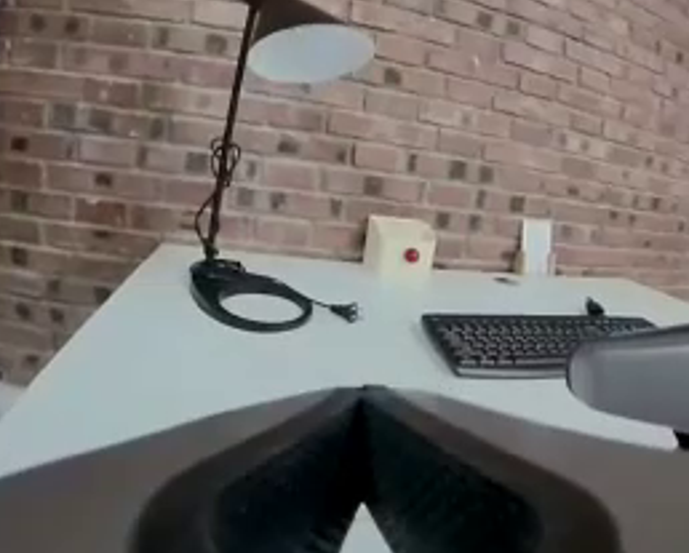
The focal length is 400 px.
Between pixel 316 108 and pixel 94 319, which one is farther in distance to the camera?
pixel 316 108

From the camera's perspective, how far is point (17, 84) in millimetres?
592

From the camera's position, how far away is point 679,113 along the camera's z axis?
3.120 feet

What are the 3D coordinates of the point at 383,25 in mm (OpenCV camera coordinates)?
(77, -502, 705)

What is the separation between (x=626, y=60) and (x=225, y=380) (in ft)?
3.94

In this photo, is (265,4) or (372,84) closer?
(265,4)

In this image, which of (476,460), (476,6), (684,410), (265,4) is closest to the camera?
(476,460)

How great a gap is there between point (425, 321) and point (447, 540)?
467 mm

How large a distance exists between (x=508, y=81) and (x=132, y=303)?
858 millimetres

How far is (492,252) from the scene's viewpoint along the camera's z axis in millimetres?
926

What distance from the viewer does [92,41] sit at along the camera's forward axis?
60.0cm

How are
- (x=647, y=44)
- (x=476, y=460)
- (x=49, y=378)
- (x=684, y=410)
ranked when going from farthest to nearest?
(x=647, y=44) → (x=49, y=378) → (x=684, y=410) → (x=476, y=460)

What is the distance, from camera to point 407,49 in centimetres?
73.1

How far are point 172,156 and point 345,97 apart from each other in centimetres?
35.7

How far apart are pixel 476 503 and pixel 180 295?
527mm

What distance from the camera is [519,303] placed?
2.359 feet

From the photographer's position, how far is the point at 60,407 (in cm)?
28.4

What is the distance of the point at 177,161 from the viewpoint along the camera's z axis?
0.71 metres

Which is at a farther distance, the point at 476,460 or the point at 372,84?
the point at 372,84

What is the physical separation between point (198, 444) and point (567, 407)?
1.400 ft

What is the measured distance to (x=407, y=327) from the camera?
1.829ft

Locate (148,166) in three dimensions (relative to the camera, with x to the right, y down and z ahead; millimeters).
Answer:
(-374, -197, 702)

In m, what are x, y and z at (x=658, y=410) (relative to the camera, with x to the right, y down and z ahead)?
(0.098, 0.046, 0.109)
